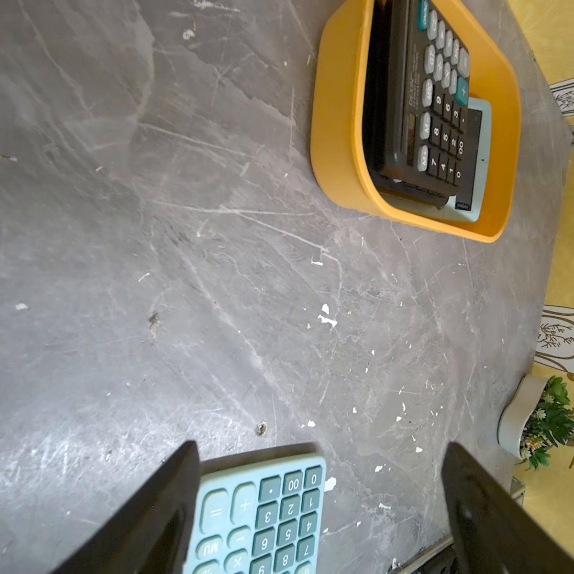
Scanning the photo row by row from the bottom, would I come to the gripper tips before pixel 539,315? Yes
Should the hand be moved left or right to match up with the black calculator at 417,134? Right
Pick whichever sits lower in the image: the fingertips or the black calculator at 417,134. The fingertips
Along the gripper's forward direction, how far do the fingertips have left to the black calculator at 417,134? Approximately 18.3 cm
